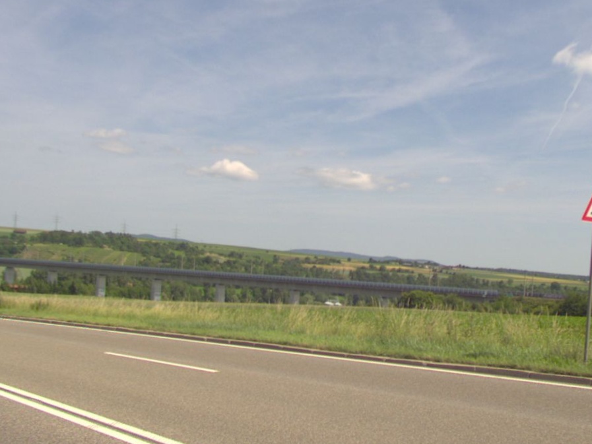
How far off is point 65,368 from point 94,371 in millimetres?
777

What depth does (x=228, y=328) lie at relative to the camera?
713 inches

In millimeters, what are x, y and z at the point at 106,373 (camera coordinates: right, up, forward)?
(-3119, -2440, 10893)

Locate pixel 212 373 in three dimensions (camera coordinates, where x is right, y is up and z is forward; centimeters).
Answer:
(-138, -246, 1094)

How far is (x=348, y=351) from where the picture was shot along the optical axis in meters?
13.5

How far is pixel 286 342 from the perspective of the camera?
14852 mm

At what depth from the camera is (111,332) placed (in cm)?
2062

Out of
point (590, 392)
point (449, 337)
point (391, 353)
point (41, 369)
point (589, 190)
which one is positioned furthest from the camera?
point (449, 337)

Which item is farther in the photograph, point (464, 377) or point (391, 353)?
point (391, 353)

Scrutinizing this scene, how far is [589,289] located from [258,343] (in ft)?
25.4

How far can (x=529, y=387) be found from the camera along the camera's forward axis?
9.37 meters

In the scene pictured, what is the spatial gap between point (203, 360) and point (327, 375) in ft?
10.7

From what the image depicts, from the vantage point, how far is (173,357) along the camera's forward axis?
13.7m

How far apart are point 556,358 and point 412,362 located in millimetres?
2534

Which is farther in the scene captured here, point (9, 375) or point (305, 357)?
point (305, 357)

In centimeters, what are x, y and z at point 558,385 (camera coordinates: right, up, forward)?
(390, -235, 942)

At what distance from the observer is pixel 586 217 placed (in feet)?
35.0

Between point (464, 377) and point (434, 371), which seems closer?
point (464, 377)

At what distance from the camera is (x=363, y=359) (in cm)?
1277

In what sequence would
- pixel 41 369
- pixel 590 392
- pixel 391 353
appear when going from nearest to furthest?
pixel 590 392, pixel 41 369, pixel 391 353

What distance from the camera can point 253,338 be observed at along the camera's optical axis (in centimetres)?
1623

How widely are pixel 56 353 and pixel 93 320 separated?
10700mm

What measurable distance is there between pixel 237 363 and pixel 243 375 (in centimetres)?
176
